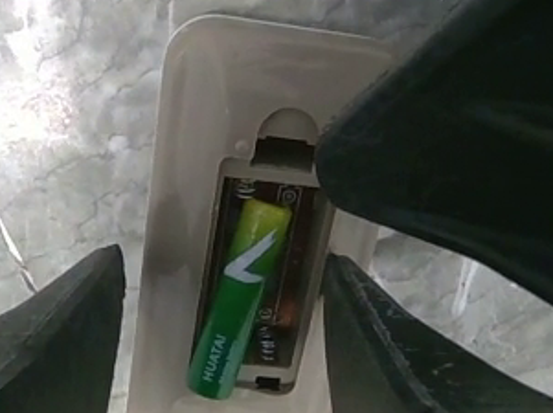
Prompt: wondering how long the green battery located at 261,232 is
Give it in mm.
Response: 43 millimetres

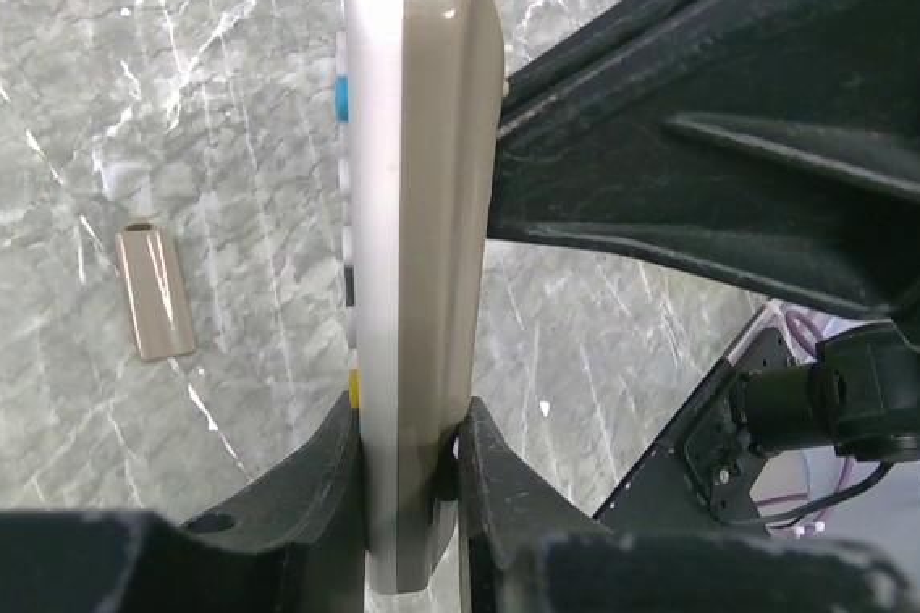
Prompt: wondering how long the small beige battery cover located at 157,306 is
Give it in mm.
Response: 60 millimetres

